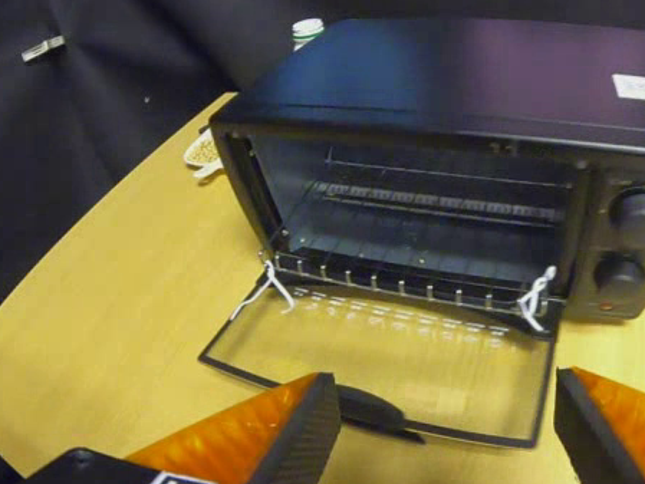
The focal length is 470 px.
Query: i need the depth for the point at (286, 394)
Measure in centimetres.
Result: ~13.9 centimeters
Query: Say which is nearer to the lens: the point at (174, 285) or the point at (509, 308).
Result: the point at (509, 308)
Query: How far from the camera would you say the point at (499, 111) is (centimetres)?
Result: ~26.5 centimeters
